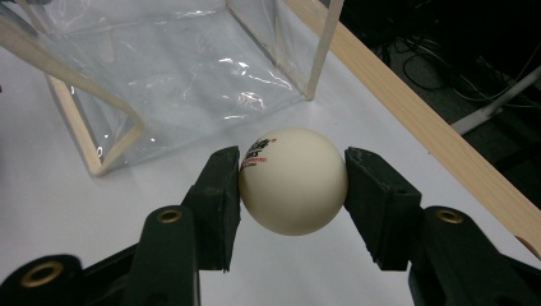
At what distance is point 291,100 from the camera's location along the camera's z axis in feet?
1.102

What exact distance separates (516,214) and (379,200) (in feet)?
1.242

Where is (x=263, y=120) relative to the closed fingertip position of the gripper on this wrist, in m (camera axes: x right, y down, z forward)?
(-0.016, -0.043, 0.199)

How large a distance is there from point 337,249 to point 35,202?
255 millimetres

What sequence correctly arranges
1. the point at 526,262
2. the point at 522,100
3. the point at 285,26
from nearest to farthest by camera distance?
1. the point at 526,262
2. the point at 285,26
3. the point at 522,100

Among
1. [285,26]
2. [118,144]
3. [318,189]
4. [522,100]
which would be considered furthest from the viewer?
[522,100]

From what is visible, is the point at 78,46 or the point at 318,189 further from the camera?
the point at 78,46

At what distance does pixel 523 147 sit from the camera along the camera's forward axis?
1322 millimetres

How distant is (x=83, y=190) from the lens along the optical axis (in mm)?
233

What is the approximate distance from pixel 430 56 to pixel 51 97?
1815mm

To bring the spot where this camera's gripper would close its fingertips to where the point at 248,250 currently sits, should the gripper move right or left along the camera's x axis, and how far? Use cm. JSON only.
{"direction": "left", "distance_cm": 2.7}

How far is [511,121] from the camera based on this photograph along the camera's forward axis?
140.8cm

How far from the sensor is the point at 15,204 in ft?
0.714

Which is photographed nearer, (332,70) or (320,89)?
(320,89)

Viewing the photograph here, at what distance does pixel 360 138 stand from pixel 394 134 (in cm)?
4.8

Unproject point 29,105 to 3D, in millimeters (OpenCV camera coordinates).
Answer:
(-232, -46, 266)

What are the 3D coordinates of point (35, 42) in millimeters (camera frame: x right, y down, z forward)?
(-113, -53, 133)

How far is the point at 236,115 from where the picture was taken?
1.009ft

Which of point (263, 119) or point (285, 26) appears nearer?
point (263, 119)

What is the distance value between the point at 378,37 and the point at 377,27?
0.053 meters

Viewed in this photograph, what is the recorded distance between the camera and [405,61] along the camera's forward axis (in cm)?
152.4

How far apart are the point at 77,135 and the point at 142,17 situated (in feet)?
0.658

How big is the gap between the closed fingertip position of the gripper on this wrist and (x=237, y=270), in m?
0.146

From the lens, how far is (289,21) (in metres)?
0.425

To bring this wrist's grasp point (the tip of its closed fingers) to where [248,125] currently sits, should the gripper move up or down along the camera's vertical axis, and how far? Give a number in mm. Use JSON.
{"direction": "up", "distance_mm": 36}

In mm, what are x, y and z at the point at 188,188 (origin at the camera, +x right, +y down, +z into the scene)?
(-74, 32, 252)

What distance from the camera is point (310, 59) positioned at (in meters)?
0.385
